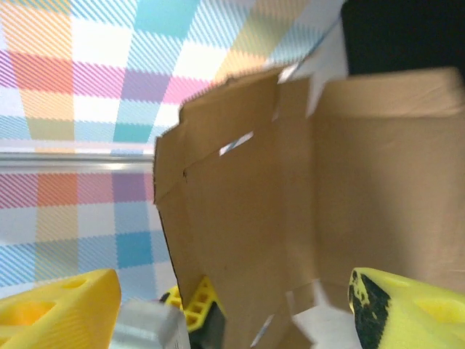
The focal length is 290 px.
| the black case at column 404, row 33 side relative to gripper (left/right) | right |
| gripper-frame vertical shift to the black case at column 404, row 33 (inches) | up: 3.0 |
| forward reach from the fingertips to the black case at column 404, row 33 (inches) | 12.6 |
